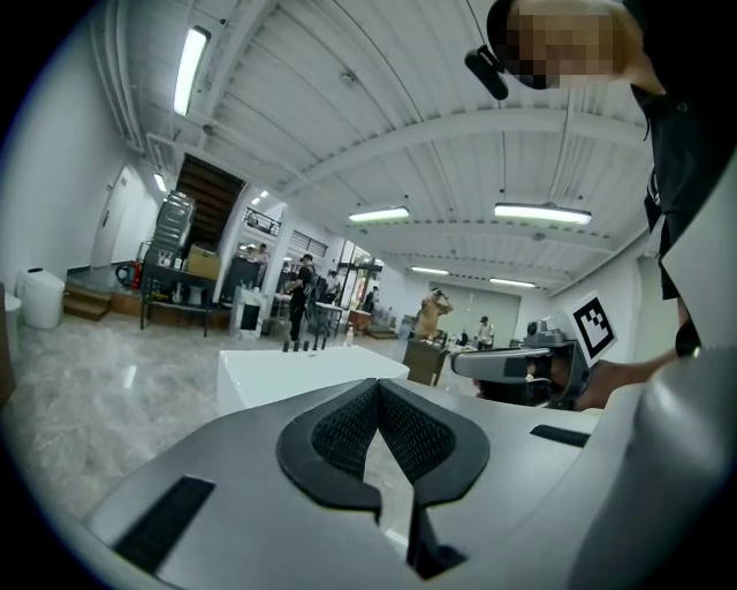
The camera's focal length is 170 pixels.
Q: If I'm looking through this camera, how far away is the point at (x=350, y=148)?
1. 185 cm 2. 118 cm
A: 1
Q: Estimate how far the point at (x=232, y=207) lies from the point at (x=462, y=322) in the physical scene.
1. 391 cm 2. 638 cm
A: 2
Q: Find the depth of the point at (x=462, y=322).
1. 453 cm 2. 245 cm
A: 1
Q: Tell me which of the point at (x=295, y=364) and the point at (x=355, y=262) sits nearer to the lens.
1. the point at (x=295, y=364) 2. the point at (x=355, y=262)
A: 1
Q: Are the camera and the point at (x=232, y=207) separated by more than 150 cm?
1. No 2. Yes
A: 2
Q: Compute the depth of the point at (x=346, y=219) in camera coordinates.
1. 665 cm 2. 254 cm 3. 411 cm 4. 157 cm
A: 3
